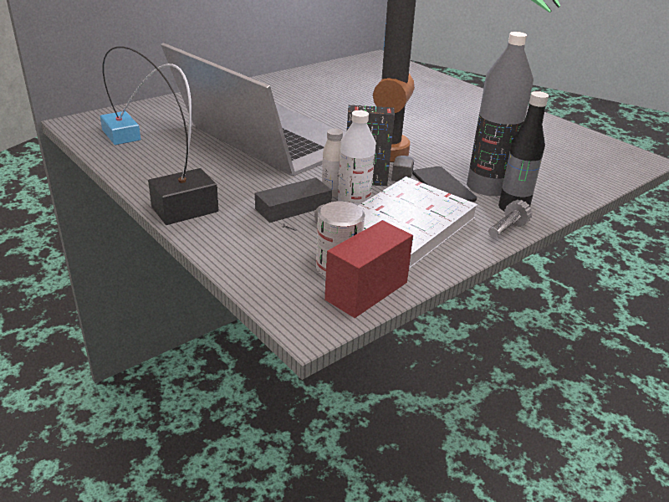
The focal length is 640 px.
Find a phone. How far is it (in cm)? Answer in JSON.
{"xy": [443, 181], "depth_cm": 133.2}
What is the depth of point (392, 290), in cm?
102.0
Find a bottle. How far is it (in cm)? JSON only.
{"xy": [356, 161], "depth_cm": 117.9}
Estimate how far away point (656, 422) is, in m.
1.957
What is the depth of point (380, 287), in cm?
98.7
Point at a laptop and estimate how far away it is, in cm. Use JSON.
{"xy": [247, 115], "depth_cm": 130.3}
